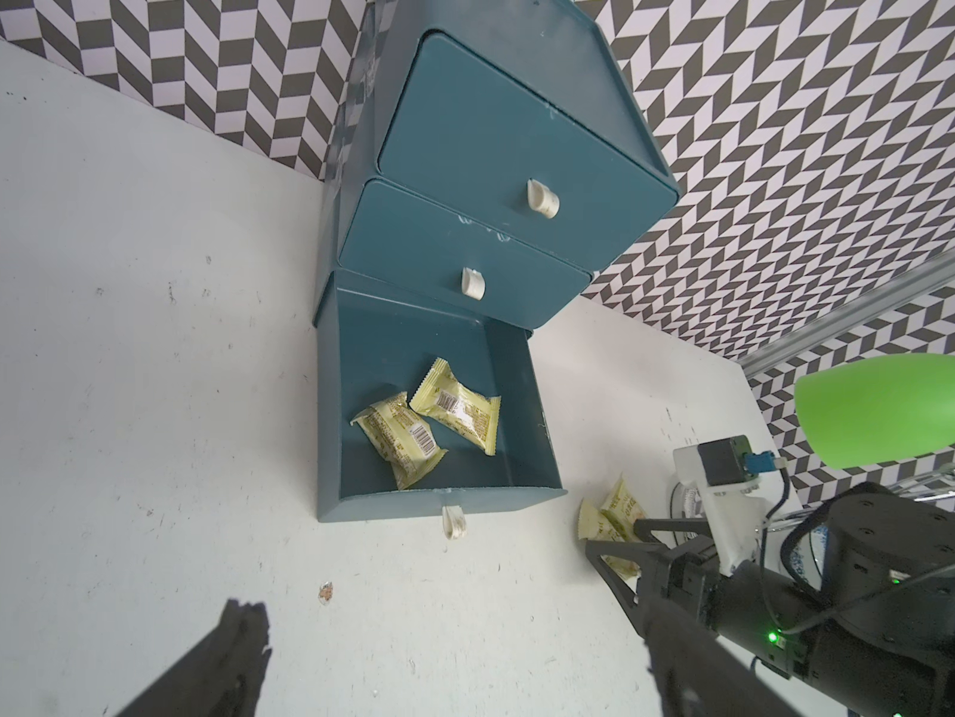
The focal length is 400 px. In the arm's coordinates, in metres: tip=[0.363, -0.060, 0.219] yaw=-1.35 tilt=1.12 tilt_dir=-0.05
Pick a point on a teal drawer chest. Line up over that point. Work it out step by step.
Teal drawer chest: at (498, 175)
Going straight down, the gripper lands at: (267, 640)
Gap right in the image ≈ 0.051 m
Gap up in the image ≈ 0.218 m
Image right, in the arm's axes = (cos(yaw), sin(yaw)) = (cos(-1.35), sin(-1.35)) = (0.219, -0.976)
Image up, in the arm's axes = (-sin(yaw), cos(yaw)) = (0.976, 0.219)
Move = gap right × image right + gap up × image up = 0.051 × (0.219, -0.976) + 0.218 × (0.976, 0.219) = (0.224, -0.002) m
New position = tip + move = (0.363, -0.060) + (0.224, -0.002) = (0.587, -0.062) m
Length of the move = √(0.224² + (-0.002)²) = 0.224 m
Lined up to begin with (within 0.02 m)? 0.224 ≥ 0.02, so no
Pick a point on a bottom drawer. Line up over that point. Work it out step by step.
Bottom drawer: at (387, 330)
Going straight down, the gripper lands at: (267, 640)
Gap right in the image ≈ 0.060 m
Gap up in the image ≈ 0.246 m
Image right, in the arm's axes = (cos(yaw), sin(yaw)) = (cos(-1.35), sin(-1.35)) = (0.219, -0.976)
Image up, in the arm's axes = (-sin(yaw), cos(yaw)) = (0.976, 0.219)
Move = gap right × image right + gap up × image up = 0.060 × (0.219, -0.976) + 0.246 × (0.976, 0.219) = (0.253, -0.005) m
New position = tip + move = (0.363, -0.060) + (0.253, -0.005) = (0.616, -0.065) m
Length of the move = √(0.253² + (-0.005)²) = 0.253 m
Lined up to begin with (within 0.02 m)? 0.253 ≥ 0.02, so no
